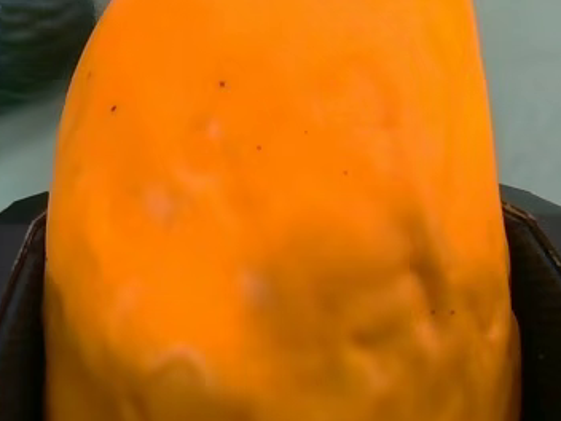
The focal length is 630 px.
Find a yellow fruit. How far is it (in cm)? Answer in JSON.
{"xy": [270, 174], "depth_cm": 6.1}
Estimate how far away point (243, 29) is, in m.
0.064
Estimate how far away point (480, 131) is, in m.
0.073
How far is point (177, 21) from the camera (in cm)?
6.6
